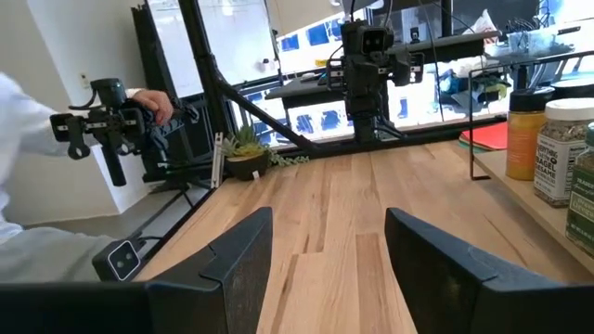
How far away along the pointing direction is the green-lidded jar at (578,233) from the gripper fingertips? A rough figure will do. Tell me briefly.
Roughly 13 centimeters ahead of the tips.

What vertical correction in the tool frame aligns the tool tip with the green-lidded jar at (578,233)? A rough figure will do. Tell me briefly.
Should be 9 centimeters down.

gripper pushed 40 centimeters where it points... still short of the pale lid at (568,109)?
nope

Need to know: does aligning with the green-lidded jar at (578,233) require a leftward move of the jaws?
nope

